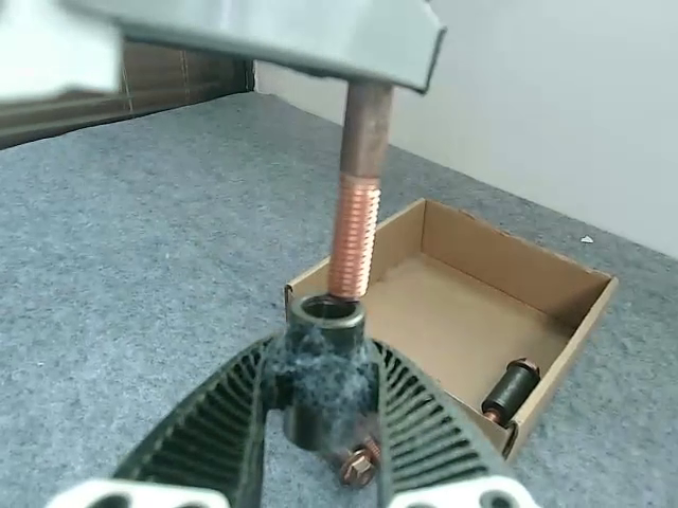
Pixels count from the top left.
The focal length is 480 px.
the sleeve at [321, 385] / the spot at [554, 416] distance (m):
0.23
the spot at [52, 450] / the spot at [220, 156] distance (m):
0.38
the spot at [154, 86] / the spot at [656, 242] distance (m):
0.63
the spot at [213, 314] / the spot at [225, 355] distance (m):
0.04
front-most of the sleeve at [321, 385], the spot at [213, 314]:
sleeve at [321, 385]
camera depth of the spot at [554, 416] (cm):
28
